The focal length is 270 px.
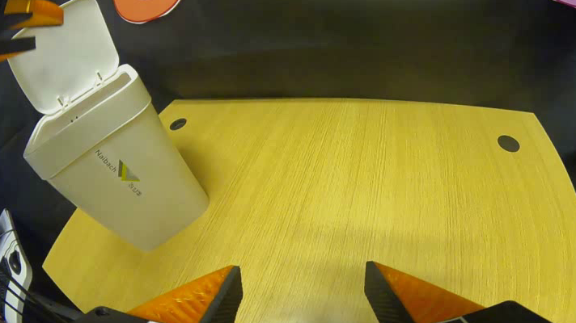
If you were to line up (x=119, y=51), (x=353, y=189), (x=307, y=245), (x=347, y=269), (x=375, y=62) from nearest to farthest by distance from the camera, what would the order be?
1. (x=347, y=269)
2. (x=307, y=245)
3. (x=353, y=189)
4. (x=375, y=62)
5. (x=119, y=51)

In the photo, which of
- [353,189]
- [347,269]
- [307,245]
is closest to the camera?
[347,269]

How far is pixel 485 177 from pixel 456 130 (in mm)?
146

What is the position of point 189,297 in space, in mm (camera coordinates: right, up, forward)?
(-51, -79, 109)

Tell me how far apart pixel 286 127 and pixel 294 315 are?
0.43 meters

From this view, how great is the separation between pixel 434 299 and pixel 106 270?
0.55 m

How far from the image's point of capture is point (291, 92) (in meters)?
0.62

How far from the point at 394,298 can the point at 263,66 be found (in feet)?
1.89

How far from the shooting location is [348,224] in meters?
0.39

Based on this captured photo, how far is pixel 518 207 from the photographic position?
12.17 inches

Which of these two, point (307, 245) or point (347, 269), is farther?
point (307, 245)

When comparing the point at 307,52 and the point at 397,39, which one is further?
the point at 307,52

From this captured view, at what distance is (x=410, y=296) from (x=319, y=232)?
11.48 inches

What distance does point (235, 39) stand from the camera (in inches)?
19.99

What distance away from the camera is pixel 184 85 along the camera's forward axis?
0.68 meters

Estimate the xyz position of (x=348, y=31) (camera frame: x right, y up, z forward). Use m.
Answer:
(0.114, 0.284, 0.434)

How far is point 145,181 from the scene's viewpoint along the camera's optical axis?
1.127 ft

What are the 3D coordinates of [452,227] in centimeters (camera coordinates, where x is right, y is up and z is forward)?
(25.4, -12.0, 33.4)

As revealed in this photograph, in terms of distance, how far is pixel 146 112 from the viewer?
0.972ft

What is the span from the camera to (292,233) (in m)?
0.39

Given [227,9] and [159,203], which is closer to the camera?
[159,203]

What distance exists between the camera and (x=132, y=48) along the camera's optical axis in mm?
590

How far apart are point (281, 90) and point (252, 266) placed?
461 millimetres
